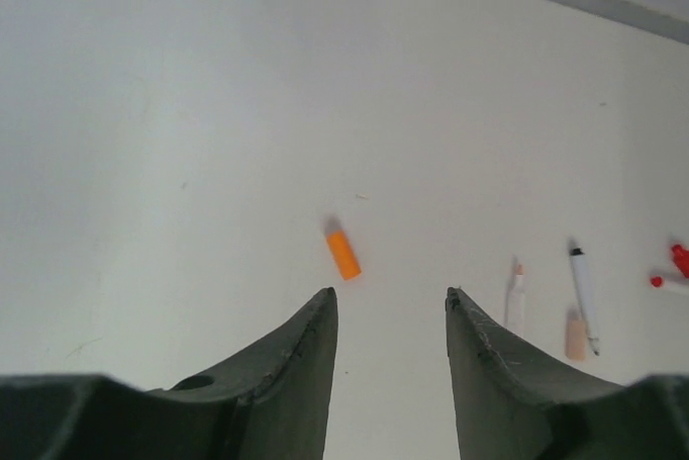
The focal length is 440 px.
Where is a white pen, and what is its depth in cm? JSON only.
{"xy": [577, 255], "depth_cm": 33.7}
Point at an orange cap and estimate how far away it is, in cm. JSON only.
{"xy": [338, 243], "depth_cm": 27.4}
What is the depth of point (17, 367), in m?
0.22
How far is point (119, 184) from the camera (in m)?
0.24
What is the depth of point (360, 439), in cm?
27.9
